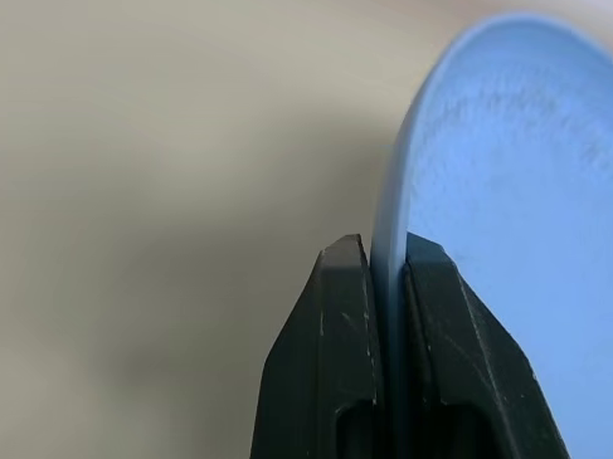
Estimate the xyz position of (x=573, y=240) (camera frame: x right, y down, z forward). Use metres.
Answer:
(0.090, 0.004, 0.162)

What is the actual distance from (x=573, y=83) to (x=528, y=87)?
2.7 cm

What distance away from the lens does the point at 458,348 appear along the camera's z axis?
0.064 metres

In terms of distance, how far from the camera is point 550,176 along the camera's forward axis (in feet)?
0.529

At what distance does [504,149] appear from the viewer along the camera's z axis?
14.8 cm

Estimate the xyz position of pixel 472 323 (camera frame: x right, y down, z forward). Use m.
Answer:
(0.023, 0.013, 0.067)

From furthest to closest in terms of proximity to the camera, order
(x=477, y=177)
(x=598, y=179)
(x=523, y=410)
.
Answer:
(x=598, y=179) → (x=477, y=177) → (x=523, y=410)

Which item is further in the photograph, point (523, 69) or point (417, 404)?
point (523, 69)

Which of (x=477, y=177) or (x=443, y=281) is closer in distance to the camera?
(x=443, y=281)

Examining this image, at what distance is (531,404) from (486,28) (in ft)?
0.390

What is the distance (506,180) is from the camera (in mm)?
146

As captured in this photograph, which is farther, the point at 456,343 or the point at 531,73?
the point at 531,73

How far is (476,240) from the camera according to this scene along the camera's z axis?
133mm

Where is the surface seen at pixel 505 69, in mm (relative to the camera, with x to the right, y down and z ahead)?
(62, -50, 151)

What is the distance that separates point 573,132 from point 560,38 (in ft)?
0.111

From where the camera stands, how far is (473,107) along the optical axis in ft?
0.464

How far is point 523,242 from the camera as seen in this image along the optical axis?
5.71 inches

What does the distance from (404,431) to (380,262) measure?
0.025m

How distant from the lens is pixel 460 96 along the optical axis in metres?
0.137

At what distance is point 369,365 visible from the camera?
0.206ft

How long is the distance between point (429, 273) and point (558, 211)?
0.108m

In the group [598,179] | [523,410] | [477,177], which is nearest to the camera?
[523,410]
